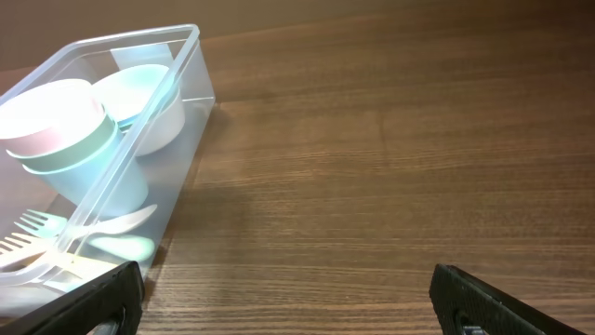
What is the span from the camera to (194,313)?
0.227m

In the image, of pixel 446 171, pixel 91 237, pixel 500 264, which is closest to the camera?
pixel 91 237

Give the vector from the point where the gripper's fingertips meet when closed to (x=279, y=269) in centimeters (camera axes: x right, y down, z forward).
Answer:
(-1.2, 4.7, 14.6)

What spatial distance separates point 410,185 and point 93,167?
0.269m

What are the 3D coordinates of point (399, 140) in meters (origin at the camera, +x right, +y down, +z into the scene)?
(0.110, -0.027, 0.318)

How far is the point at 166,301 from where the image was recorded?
0.777 feet

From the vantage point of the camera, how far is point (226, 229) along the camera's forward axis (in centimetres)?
27.5

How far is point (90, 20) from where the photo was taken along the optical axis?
0.572m

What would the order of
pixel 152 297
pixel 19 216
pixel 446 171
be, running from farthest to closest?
pixel 19 216 > pixel 446 171 > pixel 152 297

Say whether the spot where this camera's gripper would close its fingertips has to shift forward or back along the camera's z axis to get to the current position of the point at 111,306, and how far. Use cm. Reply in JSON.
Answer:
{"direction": "back", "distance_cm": 1.7}

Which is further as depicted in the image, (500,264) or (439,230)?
(439,230)

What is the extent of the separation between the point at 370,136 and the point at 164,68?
261 millimetres

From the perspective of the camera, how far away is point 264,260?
9.78 inches

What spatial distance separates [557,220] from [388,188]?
129mm

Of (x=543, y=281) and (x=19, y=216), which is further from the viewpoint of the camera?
(x=19, y=216)

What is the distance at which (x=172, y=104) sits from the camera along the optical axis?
29.6 cm

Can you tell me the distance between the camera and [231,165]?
33.0cm

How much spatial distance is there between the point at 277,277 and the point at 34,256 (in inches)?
8.45

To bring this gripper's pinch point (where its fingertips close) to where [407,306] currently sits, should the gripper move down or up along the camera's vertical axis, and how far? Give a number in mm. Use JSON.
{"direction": "down", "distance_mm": 62}

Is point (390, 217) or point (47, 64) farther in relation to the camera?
point (47, 64)

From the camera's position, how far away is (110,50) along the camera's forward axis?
386 millimetres

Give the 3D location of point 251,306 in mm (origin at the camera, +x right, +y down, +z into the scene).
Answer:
(-32, 105, 224)

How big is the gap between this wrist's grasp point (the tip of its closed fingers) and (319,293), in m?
0.142

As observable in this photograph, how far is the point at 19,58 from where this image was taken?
634 mm

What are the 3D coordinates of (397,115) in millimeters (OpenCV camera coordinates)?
(117, -58, 345)

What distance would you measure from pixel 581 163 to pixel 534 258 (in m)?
0.117

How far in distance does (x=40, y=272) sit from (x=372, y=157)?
27.0 cm
